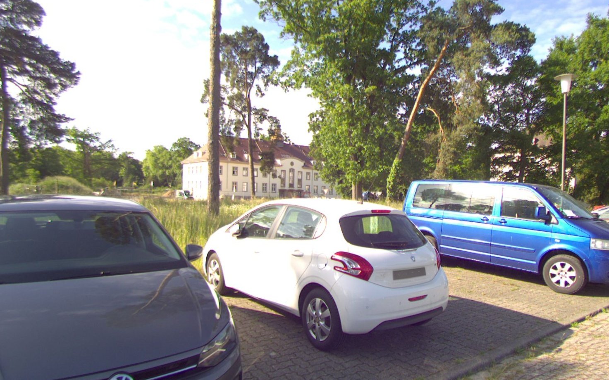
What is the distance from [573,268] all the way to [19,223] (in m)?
7.92

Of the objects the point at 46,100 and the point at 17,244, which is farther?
the point at 46,100

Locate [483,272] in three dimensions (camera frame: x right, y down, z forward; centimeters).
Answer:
(381, 168, 847)

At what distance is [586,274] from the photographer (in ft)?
22.1

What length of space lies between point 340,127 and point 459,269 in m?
32.2

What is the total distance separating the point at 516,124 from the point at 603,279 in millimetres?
38437

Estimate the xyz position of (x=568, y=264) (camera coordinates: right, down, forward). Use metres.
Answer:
(4.68, 1.27, 6.99)

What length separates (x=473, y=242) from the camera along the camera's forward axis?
27.5 feet

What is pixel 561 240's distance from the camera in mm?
7025

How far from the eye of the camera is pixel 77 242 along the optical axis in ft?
15.5

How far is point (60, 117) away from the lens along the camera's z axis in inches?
1638

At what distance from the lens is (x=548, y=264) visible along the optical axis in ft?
24.3

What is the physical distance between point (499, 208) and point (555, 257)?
1346 mm

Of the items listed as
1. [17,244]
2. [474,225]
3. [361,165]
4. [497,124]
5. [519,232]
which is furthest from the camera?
[497,124]

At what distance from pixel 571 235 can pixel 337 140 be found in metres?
34.6

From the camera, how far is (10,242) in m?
3.72

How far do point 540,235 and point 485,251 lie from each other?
114cm

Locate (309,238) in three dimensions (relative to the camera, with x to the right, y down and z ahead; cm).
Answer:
(6, 51, 448)

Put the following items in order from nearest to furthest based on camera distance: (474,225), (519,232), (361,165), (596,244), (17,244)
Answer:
1. (17,244)
2. (596,244)
3. (519,232)
4. (474,225)
5. (361,165)

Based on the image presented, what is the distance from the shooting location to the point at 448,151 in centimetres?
3491

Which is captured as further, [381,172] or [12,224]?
[381,172]

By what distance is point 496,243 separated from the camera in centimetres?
797
